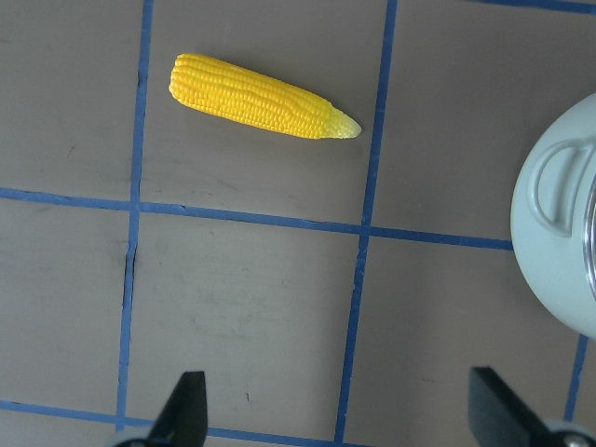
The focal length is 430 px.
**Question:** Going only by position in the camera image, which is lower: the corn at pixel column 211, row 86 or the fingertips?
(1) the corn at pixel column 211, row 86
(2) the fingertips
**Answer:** (2) the fingertips

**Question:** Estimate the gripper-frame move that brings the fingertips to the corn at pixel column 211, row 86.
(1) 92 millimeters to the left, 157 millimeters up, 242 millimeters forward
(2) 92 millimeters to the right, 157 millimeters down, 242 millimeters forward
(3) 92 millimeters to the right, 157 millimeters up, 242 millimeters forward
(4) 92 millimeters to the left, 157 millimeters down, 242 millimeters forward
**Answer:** (1) 92 millimeters to the left, 157 millimeters up, 242 millimeters forward

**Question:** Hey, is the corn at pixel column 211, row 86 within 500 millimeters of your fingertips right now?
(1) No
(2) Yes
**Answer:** (2) Yes

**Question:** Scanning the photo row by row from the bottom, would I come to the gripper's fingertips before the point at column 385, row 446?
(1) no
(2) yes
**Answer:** (1) no

